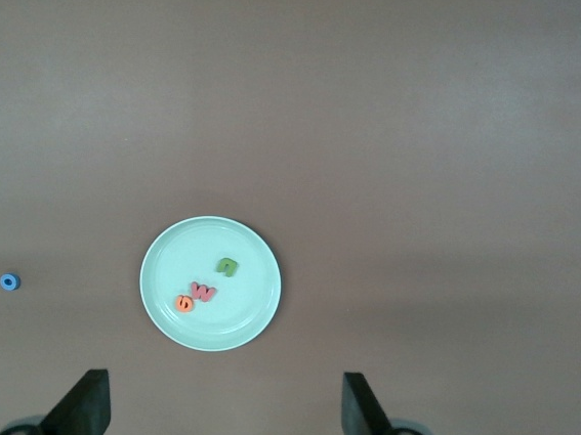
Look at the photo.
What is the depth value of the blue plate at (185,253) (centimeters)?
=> About 57.0 centimeters from the camera.
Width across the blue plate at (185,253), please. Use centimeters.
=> I'd estimate 19.7 centimeters.
